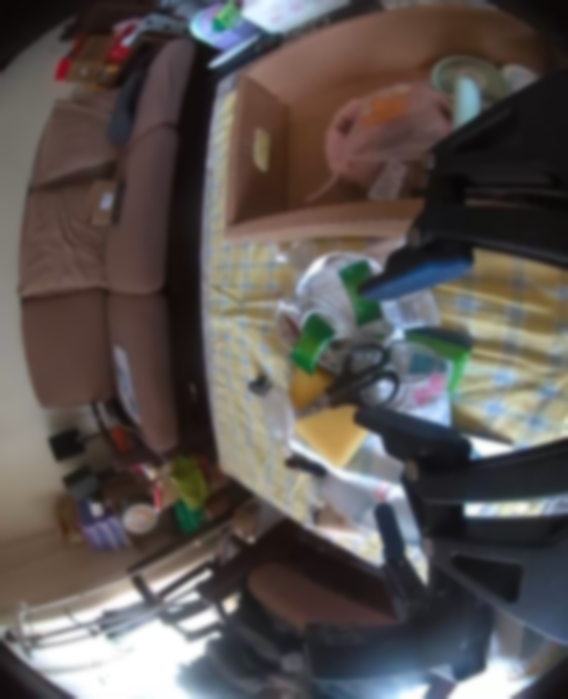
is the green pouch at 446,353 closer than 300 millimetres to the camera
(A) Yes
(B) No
(A)
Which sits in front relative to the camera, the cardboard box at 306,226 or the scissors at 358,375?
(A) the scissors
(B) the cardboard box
(B)
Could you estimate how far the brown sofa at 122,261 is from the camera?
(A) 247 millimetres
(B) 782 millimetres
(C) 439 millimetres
(B)
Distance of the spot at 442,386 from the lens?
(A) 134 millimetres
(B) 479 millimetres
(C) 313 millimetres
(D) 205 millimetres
(D)
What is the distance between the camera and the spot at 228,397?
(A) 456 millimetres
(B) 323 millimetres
(A)
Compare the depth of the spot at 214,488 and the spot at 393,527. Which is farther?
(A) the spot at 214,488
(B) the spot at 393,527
(A)
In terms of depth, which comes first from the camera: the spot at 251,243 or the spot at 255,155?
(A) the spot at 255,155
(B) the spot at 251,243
(A)
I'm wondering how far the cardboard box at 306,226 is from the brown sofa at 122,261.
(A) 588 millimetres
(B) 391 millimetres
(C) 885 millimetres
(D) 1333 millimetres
(C)
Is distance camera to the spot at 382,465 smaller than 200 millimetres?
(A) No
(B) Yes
(A)
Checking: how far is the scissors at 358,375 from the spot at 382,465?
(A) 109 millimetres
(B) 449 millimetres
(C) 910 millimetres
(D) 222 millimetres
(A)
